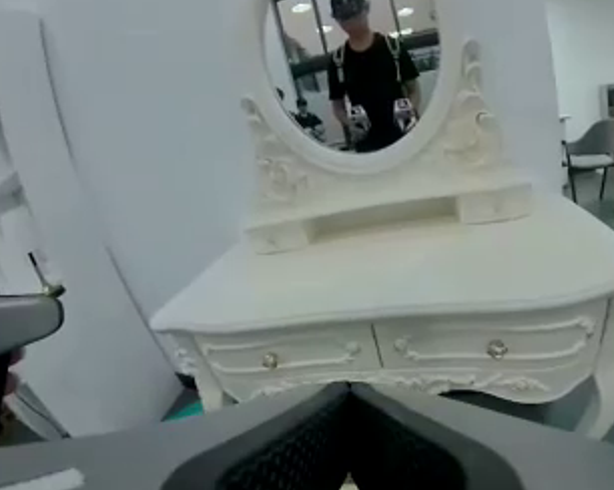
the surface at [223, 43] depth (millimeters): 731
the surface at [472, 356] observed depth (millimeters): 440
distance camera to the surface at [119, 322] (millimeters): 1246
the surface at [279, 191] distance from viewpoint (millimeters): 839
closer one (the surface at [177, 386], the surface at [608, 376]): surface at [608, 376]
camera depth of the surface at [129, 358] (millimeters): 1261
